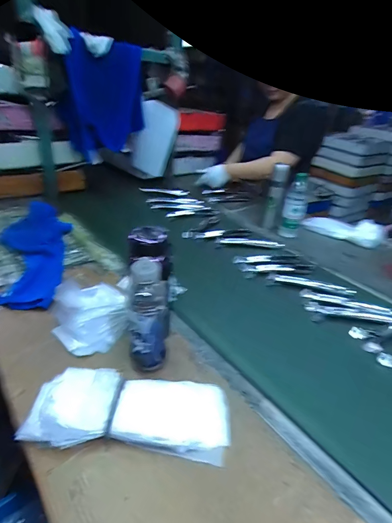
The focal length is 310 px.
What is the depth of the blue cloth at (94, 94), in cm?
116.0
